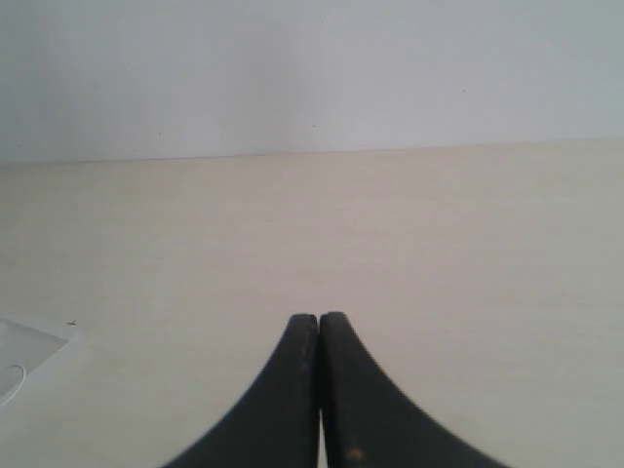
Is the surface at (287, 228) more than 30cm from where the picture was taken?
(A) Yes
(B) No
A

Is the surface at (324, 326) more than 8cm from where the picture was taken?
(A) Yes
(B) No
A

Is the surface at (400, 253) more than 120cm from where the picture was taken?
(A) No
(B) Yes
A

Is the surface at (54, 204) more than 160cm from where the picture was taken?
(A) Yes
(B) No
B

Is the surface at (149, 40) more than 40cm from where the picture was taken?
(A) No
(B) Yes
B

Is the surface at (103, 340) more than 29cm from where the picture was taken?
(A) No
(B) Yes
B

